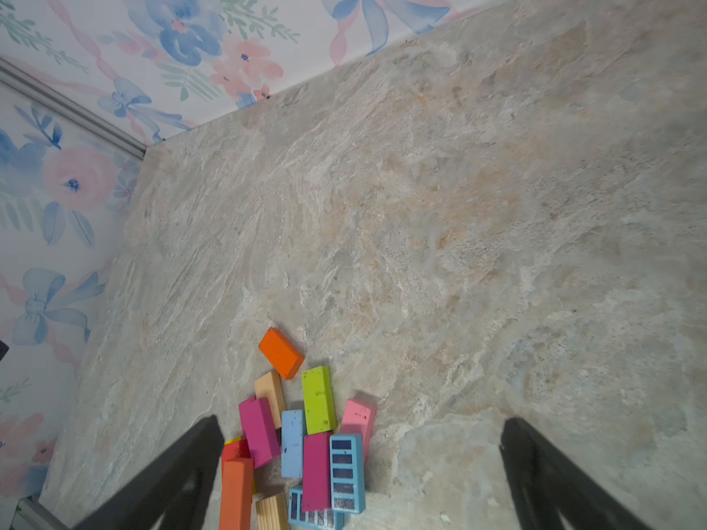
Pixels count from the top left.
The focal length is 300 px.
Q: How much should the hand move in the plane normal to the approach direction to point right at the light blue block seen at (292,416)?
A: 86 millimetres to the left and 206 millimetres down.
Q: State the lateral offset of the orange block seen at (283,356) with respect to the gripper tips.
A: 104 millimetres to the left.
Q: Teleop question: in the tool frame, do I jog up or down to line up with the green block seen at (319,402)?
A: Down.
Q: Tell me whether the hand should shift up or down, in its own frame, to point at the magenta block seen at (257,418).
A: Down.
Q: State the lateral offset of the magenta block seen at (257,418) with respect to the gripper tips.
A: 127 millimetres to the left.
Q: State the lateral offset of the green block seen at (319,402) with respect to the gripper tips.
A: 54 millimetres to the left.
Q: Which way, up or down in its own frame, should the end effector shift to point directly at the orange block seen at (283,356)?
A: Down.
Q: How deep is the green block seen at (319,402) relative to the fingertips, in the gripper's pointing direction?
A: 166 millimetres.
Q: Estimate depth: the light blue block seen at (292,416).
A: 337 millimetres.
